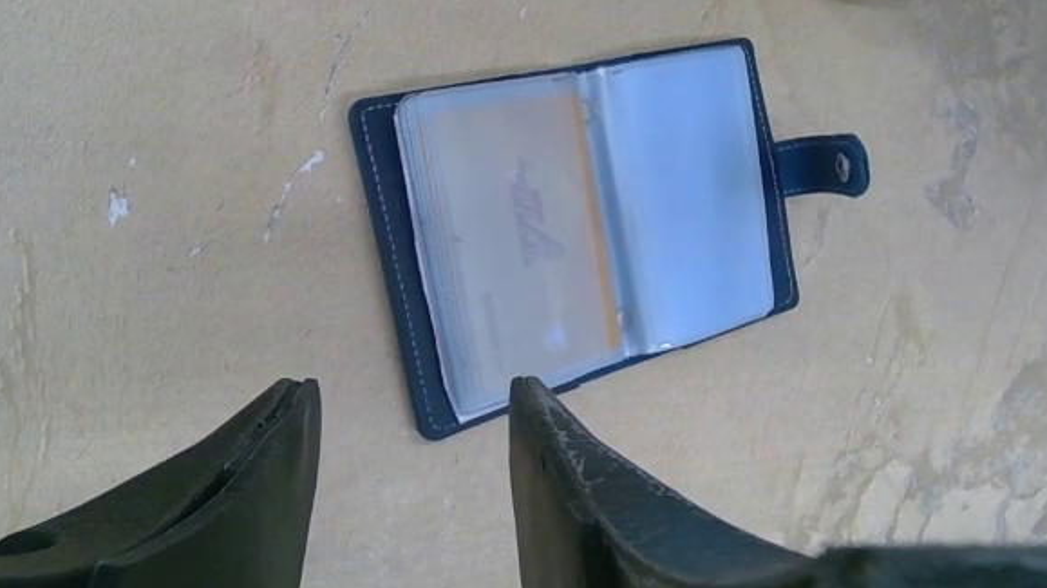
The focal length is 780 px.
[request] how wide would u say the card holder is
I need it in mm.
[reply] 99
